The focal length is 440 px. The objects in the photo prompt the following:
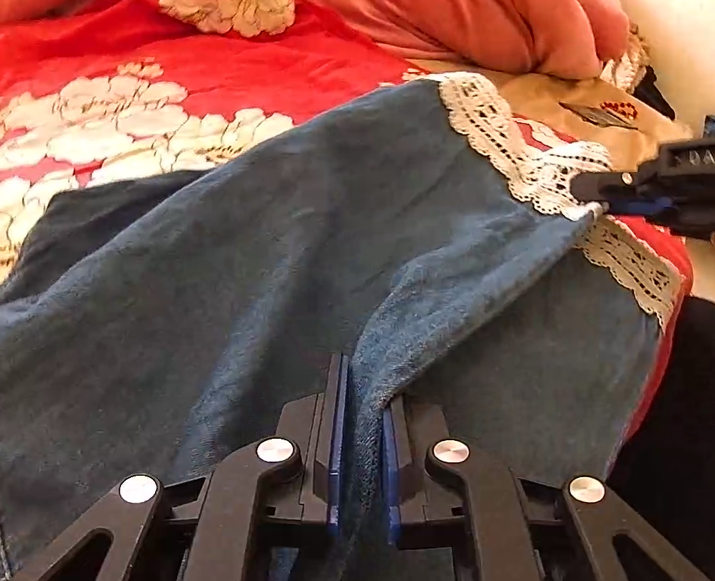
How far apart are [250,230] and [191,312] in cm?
3.5

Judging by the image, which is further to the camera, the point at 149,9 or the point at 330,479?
the point at 149,9

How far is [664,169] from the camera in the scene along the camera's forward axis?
16.9 centimetres

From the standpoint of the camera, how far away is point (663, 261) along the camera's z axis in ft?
0.773

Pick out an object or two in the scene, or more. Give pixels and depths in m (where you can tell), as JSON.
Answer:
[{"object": "red floral blanket", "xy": [2, 93], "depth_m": 0.283}, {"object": "white lace hem", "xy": [500, 143]}]

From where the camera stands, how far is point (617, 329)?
0.189 metres

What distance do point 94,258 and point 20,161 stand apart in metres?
0.191

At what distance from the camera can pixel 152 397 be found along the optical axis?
0.340ft

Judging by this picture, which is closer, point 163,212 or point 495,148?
point 163,212

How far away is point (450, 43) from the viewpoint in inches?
21.31

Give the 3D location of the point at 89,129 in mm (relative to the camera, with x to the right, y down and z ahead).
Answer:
(-191, -111, 255)

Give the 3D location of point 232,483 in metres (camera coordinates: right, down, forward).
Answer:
(-0.021, 0.033, 0.067)

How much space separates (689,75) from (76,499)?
208.3 cm

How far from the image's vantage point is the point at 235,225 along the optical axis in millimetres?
139

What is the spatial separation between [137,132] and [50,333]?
0.213 meters

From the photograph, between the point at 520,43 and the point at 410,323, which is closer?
the point at 410,323

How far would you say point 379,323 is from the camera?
0.133 meters

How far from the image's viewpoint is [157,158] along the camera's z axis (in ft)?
0.785
